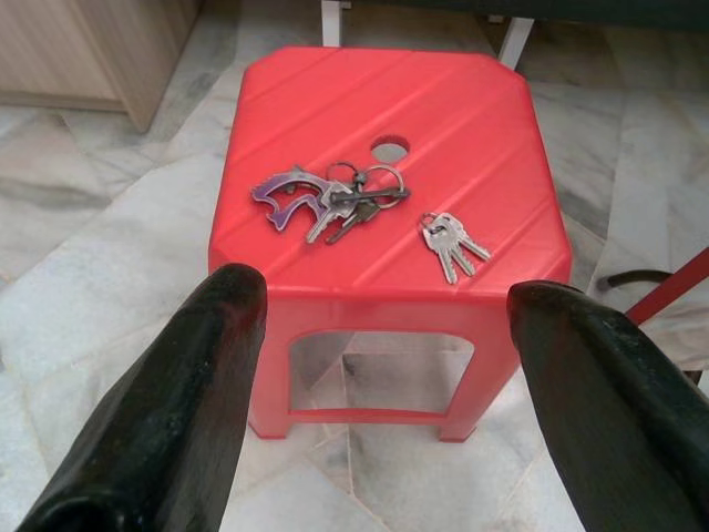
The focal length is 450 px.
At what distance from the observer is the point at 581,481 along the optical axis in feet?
0.242

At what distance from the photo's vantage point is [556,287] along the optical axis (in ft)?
0.299

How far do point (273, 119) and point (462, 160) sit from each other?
0.512 feet

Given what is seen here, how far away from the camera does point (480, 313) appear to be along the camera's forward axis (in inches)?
12.07

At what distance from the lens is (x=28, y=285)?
2.513 feet

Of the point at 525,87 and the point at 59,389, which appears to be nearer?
the point at 525,87

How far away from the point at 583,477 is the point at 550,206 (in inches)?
11.58

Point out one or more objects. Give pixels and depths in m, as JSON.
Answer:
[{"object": "keys", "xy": [336, 198], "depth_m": 0.311}]

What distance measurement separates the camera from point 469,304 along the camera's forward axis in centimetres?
29.7

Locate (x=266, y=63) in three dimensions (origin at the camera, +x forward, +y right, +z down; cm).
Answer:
(40.4, -8.1, -18.3)

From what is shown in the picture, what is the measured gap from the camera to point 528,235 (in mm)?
320

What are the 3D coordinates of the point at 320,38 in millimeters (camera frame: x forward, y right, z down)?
(1089, -86, -557)

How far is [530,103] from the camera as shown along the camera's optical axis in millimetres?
391

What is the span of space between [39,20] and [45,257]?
0.387 m

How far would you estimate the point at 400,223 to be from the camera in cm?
31.9

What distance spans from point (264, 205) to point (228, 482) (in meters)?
0.262

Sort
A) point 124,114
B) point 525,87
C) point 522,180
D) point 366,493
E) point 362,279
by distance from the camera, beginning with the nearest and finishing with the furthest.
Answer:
1. point 362,279
2. point 522,180
3. point 525,87
4. point 366,493
5. point 124,114

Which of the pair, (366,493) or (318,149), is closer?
(318,149)
